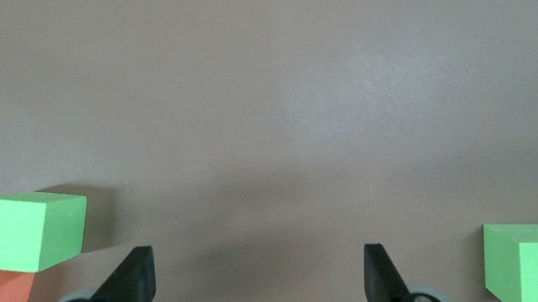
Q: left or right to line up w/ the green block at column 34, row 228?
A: Hmm, left.
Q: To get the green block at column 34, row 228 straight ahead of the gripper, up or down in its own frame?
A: Go down.
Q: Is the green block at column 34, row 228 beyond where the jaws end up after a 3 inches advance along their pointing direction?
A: Yep
